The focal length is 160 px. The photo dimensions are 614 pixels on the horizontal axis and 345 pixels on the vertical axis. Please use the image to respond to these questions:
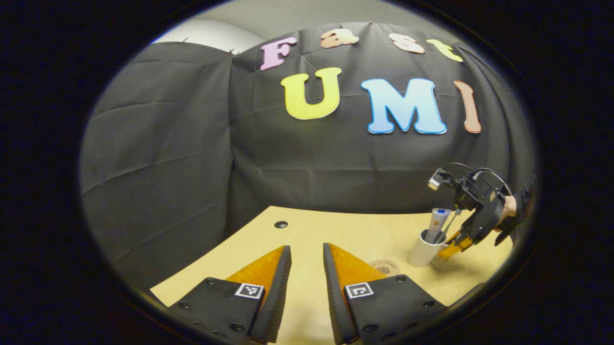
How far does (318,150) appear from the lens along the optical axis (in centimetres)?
80.3

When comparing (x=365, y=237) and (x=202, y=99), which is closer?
(x=365, y=237)

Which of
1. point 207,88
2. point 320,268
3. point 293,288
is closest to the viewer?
point 293,288

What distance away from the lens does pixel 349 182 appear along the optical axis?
0.789 meters

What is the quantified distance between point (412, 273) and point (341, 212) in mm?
586

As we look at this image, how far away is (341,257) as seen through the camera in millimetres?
108

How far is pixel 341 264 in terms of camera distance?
0.096 meters

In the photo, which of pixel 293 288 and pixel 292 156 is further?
pixel 292 156

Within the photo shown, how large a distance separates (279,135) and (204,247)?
1.008 meters

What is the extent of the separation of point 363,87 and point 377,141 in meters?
0.337

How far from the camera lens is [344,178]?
0.793 m

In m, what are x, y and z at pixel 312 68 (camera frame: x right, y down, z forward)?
(0.030, -0.728, 0.690)

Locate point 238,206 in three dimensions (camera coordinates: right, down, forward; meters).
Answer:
(-0.544, 0.262, 1.114)

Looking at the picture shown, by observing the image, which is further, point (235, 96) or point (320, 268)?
point (235, 96)

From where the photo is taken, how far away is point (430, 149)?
22.96 inches

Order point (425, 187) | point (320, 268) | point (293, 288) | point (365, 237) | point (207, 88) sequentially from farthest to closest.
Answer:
1. point (207, 88)
2. point (425, 187)
3. point (365, 237)
4. point (320, 268)
5. point (293, 288)

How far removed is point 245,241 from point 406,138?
2.972ft

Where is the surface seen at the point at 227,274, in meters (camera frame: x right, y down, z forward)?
(-0.250, 0.347, 0.340)

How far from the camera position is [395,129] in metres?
0.634

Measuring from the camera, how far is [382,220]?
632mm

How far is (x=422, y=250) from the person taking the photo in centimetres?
29.9

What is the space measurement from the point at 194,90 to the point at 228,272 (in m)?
1.184

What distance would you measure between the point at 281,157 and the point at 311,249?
60.6cm
